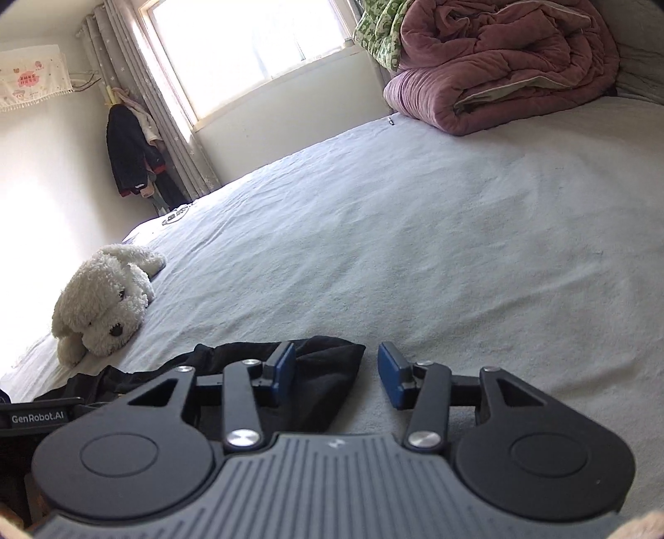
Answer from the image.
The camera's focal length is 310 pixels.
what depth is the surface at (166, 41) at approx. 170.1 cm
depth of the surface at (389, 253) approx. 23.4 cm
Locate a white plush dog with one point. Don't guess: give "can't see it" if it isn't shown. (102, 303)
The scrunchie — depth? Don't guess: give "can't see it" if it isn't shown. can't see it
